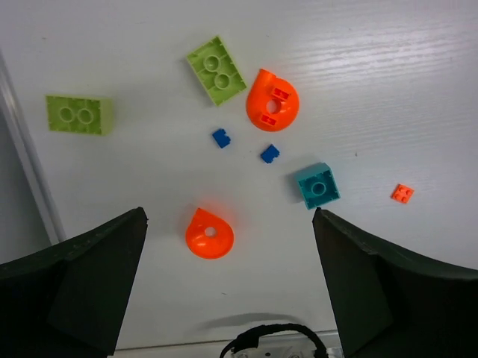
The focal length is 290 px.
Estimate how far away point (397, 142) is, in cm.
27.2
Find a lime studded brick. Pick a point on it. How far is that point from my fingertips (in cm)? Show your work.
Where the fingertips would meet: pixel (228, 215), depth: about 14.9 cm
Lime studded brick: pixel (75, 115), depth: about 24.6 cm
Ahead = object depth - fingertip depth = 24.6 - 14.9 = 9.7 cm
Right of the fingertips: about -13.4 cm
Down from the fingertips: about -7.3 cm
Total distance = sqrt(ahead^2 + right^2 + down^2) = sqrt(9.7^2 + (-13.4)^2 + (-7.3)^2) = 18.1 cm
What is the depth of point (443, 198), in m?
0.288
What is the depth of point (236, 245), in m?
0.307
